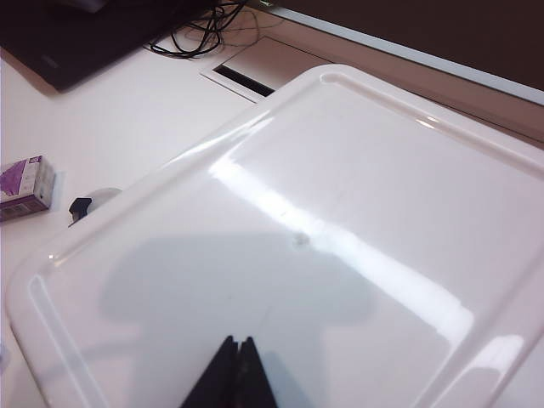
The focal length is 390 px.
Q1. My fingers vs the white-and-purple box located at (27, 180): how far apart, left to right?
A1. Left: 0.229 meters.

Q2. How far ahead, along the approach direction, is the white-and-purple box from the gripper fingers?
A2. Approximately 0.252 meters.

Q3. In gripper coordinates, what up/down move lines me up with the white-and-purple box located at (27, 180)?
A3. Down: 0.090 meters.

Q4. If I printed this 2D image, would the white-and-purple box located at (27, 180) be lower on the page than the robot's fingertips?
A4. No.

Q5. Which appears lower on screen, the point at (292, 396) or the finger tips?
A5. The point at (292, 396).

